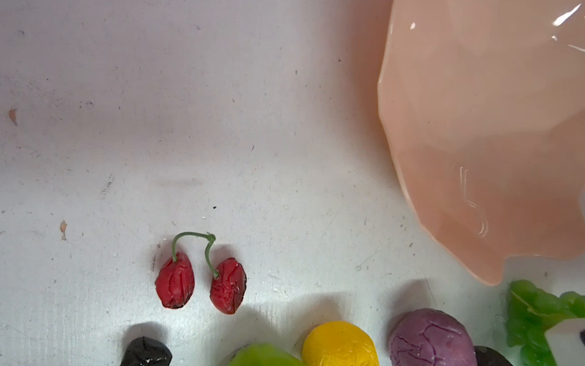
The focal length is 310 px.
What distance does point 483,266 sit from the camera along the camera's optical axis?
0.781ft

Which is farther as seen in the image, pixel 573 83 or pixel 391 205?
pixel 573 83

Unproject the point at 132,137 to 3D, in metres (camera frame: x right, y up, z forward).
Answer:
(-0.098, 0.026, 0.178)

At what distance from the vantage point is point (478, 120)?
0.993 ft

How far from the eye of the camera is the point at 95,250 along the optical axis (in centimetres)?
17.0

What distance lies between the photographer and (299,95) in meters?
0.229

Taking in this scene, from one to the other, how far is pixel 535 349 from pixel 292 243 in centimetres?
28.8

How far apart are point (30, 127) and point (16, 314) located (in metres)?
0.103

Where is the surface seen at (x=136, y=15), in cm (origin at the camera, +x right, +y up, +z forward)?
(-9.2, 9.1, 17.7)

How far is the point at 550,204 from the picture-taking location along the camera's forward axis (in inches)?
11.41

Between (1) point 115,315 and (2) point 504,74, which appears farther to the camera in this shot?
(2) point 504,74

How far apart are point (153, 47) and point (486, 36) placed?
262 mm

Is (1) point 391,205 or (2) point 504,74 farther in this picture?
(2) point 504,74

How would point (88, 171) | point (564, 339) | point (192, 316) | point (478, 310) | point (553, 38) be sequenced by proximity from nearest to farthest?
point (88, 171)
point (192, 316)
point (564, 339)
point (553, 38)
point (478, 310)

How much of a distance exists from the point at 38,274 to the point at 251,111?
0.164 meters

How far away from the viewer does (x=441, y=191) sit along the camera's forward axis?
275 mm

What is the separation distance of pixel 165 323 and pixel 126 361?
0.108 ft

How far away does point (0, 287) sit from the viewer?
0.480 feet

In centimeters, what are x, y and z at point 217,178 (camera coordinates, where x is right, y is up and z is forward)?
(-5.1, 0.3, 20.5)

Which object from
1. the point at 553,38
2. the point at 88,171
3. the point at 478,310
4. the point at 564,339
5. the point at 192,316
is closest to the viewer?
the point at 88,171

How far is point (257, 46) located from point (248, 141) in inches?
2.29

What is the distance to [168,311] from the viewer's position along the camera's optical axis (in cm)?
19.3

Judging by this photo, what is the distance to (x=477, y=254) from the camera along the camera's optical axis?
0.807 ft
